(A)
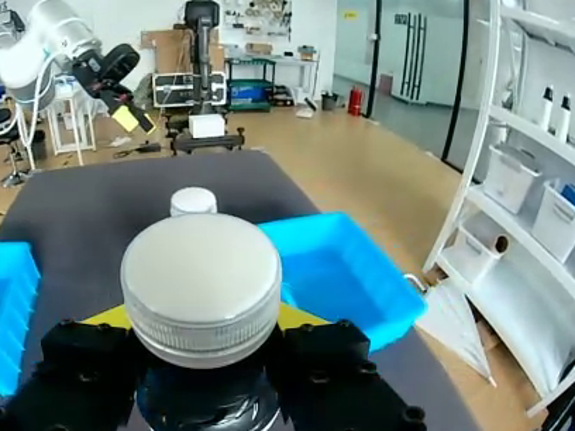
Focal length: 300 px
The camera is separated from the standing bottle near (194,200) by 0.24 metres.
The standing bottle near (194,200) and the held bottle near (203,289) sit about 0.19 metres from each other.
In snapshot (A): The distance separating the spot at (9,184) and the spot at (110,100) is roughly 2.41 metres.
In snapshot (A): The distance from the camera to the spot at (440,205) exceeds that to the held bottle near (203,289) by 2.31 metres.
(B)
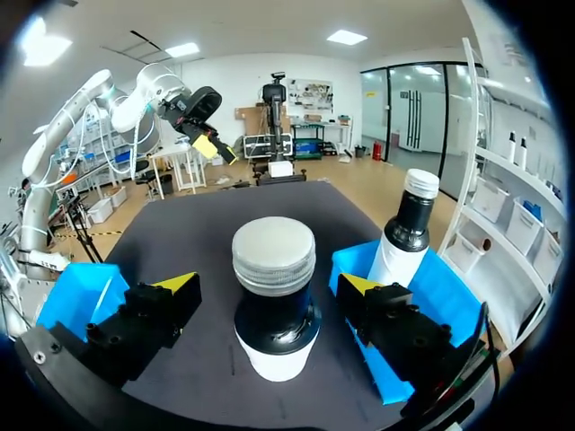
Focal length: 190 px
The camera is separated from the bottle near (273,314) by 0.09 metres.
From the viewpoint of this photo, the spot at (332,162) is 3.54 metres away.
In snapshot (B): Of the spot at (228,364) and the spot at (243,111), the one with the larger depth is the spot at (243,111).
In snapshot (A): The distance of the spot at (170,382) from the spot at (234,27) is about 4.63 metres.
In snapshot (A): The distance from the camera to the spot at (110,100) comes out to 0.38 metres.
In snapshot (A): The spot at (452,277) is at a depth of 1.41 metres.
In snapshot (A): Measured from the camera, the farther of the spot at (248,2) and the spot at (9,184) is the spot at (248,2).
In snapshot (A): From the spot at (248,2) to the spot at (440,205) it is 3.73 metres.
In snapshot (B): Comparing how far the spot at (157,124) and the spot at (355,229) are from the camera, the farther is the spot at (157,124).
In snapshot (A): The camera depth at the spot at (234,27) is 3.70 metres.
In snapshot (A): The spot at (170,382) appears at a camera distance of 0.08 metres.
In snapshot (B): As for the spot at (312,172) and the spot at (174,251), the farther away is the spot at (312,172).
